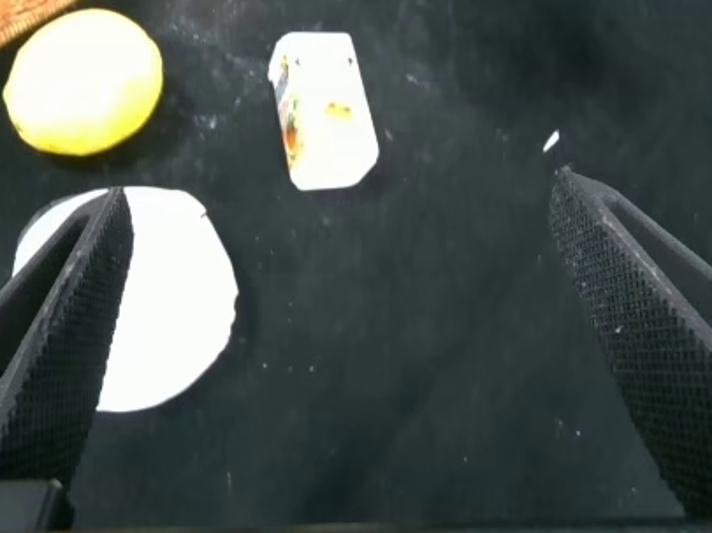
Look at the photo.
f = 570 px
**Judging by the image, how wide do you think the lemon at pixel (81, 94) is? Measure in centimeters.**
7.8 cm.

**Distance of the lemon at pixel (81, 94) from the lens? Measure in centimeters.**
26.8 cm.

